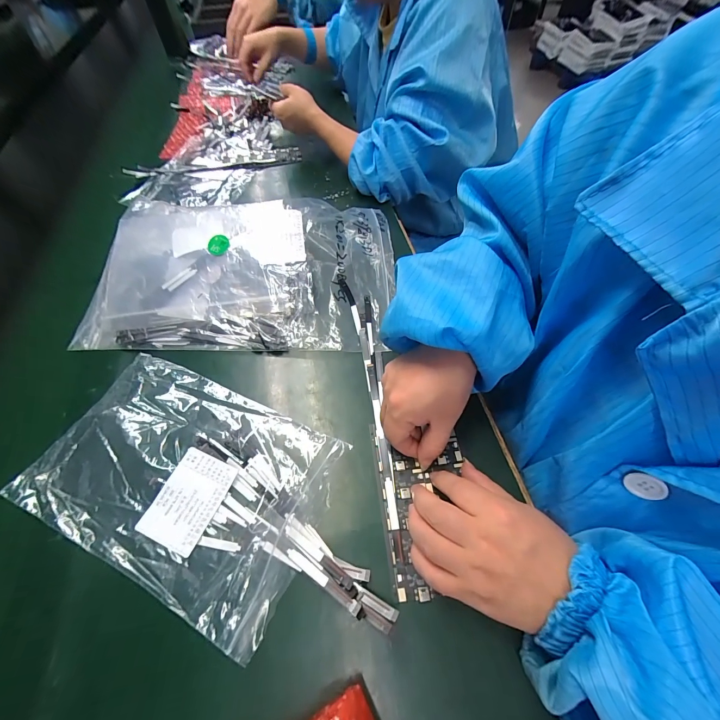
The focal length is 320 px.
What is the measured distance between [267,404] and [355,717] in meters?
0.22

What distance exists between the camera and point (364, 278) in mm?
395

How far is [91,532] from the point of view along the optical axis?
0.25 metres

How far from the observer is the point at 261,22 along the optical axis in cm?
77.8

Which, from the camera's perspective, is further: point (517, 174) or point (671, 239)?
point (517, 174)

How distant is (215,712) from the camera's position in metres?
0.20

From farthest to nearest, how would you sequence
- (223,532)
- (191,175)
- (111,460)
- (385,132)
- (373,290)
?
(191,175), (385,132), (373,290), (111,460), (223,532)

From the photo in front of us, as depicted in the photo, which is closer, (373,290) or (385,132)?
(373,290)

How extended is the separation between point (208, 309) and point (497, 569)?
343 mm

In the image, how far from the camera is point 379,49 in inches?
19.52

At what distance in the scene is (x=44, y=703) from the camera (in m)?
0.20

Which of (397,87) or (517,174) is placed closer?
(517,174)

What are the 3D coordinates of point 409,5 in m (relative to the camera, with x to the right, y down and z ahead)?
(0.060, -0.432, 0.390)

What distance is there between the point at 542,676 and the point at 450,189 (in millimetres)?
539

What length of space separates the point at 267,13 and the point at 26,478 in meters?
1.06

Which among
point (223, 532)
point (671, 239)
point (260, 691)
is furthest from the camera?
point (223, 532)

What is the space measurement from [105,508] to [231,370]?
0.15 metres

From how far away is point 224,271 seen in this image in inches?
13.99

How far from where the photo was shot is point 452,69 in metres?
0.39

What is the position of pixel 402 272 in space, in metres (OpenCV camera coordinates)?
(0.034, -0.070, 0.255)

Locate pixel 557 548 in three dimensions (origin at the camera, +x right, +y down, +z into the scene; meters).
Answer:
(0.121, 0.116, 0.196)

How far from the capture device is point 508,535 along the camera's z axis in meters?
0.20

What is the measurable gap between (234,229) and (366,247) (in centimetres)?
15.5
